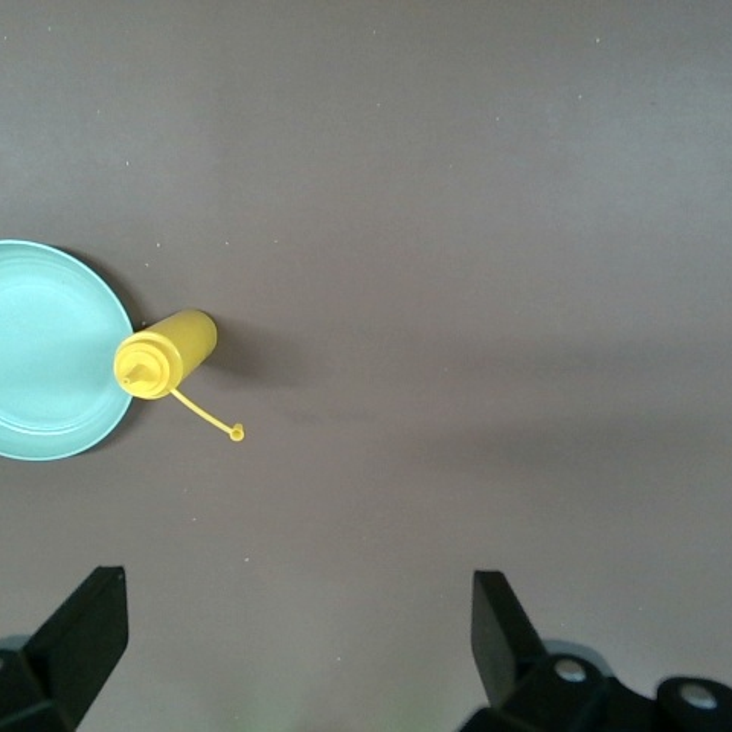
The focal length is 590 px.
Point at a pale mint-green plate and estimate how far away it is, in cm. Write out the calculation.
Position in the image: (20, 328)
Edges: (20, 241), (20, 458)
Apparent size = 458 - 241 = 217 px
True size ≈ 19.6 cm
Distance = focal length × true size / apparent size = 590 × 19.6 / 217 = 53.3 cm
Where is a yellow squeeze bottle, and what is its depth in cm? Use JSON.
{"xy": [154, 359], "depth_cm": 39.1}
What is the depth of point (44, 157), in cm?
50.2
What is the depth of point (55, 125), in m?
0.496
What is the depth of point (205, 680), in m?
0.628
